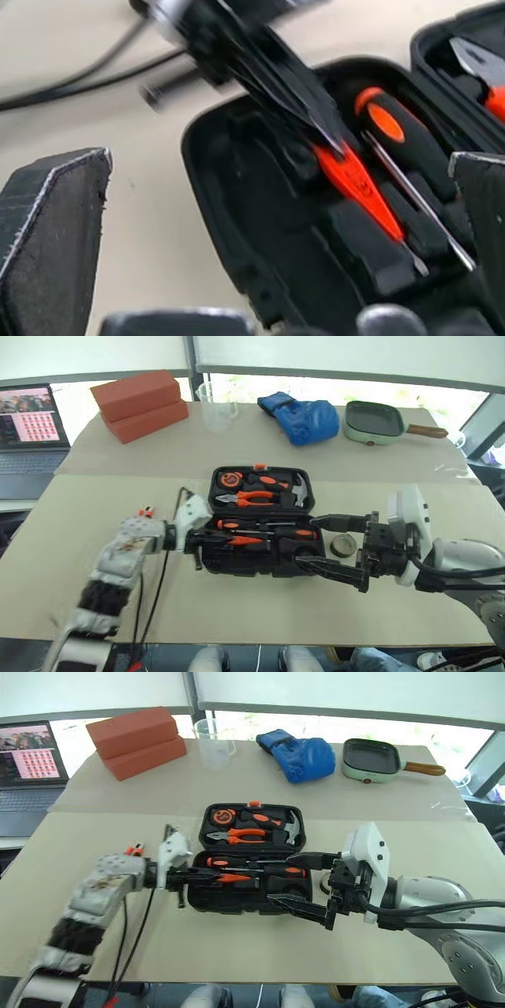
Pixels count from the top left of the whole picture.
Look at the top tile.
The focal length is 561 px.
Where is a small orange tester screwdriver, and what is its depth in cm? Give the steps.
Pixel: (358, 187)
Opposite edges: (328, 149), (426, 272)
Size in pixels = sqrt((426 - 328)**2 + (272 - 149)**2) = 157 px
Physical size ~ 7.8 cm
Depth = focal length * physical size / size in pixels = 561 * 7.8 / 157 = 27.9 cm
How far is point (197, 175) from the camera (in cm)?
28.1
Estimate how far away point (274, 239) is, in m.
0.274
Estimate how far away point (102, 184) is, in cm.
10.2
